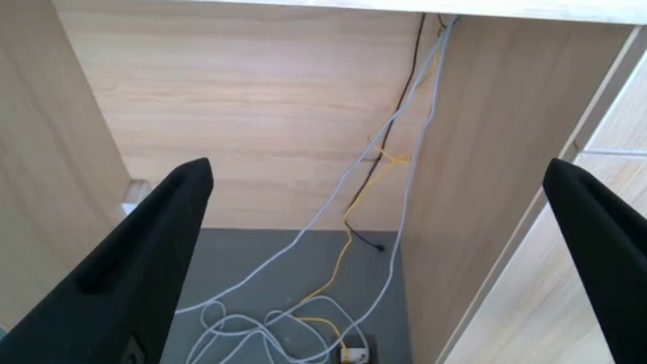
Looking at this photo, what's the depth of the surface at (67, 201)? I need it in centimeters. Roughly 91.3 centimetres.
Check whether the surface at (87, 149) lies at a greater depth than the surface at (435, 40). yes
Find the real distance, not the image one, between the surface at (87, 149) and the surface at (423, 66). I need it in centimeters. It's about 75.2 centimetres.
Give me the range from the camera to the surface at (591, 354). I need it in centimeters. Maybe 74.5 centimetres.
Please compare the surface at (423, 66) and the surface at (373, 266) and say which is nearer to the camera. The surface at (423, 66) sits closer.
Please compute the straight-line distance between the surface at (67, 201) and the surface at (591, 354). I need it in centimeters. 105.4 centimetres
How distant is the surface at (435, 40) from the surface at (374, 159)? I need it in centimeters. That's roughly 35.5 centimetres.
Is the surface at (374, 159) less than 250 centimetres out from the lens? yes
